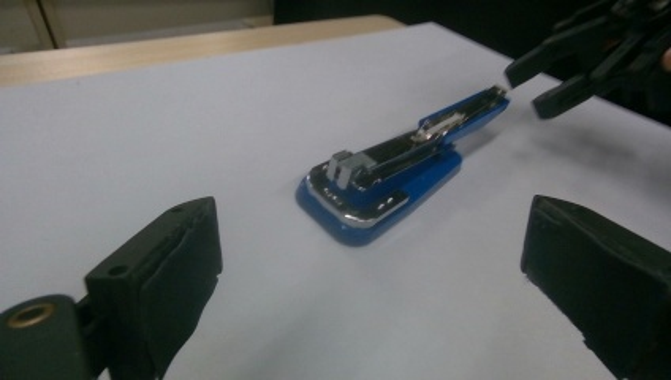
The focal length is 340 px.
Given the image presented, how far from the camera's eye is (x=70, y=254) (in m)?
0.16

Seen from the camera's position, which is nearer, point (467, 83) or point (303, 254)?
point (303, 254)

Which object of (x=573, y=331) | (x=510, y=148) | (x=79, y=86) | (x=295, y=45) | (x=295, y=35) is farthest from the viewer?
(x=295, y=35)

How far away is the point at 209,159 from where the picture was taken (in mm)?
224

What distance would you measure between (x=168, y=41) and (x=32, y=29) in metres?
0.96

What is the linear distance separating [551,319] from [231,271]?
0.569 ft

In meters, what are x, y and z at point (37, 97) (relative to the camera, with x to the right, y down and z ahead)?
(-0.203, -0.063, 0.232)

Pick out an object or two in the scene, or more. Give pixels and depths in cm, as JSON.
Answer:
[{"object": "stapler", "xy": [396, 170], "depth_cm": 21.6}]

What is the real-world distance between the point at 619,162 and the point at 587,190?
8.9 cm

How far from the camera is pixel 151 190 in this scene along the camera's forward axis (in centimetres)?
19.5

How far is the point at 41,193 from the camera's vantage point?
0.586 ft

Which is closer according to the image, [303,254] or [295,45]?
[303,254]

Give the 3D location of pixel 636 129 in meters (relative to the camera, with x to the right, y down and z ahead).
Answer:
(0.364, -0.074, 0.411)

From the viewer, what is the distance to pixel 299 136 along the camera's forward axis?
0.858 feet

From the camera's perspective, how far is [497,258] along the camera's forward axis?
0.692 ft

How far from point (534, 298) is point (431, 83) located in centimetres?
26.2

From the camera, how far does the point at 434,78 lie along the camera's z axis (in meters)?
0.40

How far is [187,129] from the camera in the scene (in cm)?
24.2
